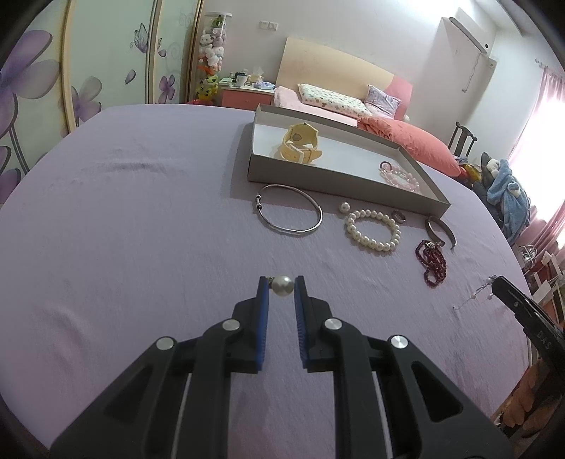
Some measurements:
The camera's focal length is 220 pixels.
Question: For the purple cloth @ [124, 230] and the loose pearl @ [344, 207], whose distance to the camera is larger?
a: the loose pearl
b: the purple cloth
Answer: a

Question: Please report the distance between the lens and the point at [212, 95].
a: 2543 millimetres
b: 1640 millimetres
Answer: b

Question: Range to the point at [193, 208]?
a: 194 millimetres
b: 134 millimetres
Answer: a

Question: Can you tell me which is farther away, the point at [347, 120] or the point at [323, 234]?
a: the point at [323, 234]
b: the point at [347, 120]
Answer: b

